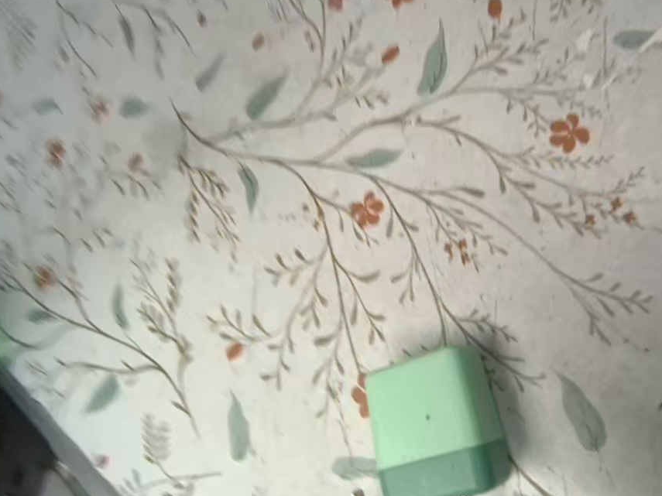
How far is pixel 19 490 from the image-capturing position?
32.5 centimetres

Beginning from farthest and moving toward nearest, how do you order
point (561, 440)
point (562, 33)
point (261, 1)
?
point (261, 1)
point (562, 33)
point (561, 440)

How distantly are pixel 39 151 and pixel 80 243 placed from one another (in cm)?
8.6

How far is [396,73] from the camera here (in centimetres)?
23.6

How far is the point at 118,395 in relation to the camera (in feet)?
1.00

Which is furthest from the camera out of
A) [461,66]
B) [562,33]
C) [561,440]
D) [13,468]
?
[13,468]

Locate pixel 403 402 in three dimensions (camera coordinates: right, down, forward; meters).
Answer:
(0.026, 0.050, 0.176)

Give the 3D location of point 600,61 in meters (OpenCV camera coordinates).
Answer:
(0.100, -0.065, 0.182)

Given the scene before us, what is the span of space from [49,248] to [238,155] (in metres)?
0.16

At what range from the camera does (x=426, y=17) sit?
232mm

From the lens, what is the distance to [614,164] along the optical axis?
0.17m

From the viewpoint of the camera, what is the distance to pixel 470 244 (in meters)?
0.20

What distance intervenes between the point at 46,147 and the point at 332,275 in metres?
0.25

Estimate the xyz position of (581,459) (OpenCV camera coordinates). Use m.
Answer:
(0.085, 0.067, 0.160)

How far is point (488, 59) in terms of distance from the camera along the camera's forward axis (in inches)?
8.29

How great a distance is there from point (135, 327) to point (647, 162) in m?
0.26

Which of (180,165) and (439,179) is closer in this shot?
(439,179)

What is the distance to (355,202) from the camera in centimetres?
23.7

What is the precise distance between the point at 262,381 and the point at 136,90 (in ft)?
0.63

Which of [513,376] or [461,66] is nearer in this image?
[513,376]

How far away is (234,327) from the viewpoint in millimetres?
264

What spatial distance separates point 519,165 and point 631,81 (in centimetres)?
4.8

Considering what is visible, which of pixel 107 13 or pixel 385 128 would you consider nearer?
pixel 385 128
